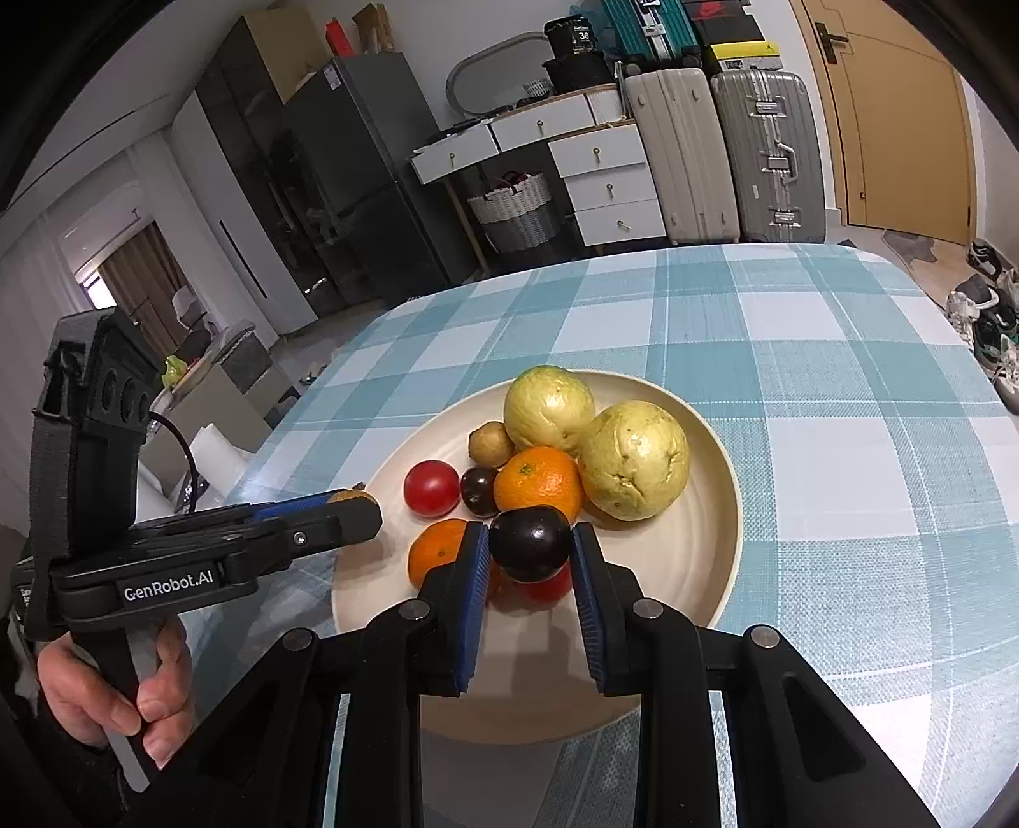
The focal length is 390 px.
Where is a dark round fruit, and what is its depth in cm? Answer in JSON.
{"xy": [528, 541], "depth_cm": 11.1}
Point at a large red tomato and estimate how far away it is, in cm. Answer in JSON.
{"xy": [430, 484], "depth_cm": 19.1}
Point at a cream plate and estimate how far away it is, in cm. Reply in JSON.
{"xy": [532, 688], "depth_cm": 12.7}
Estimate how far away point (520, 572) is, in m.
0.11
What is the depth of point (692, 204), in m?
1.10
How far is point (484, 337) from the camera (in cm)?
34.6
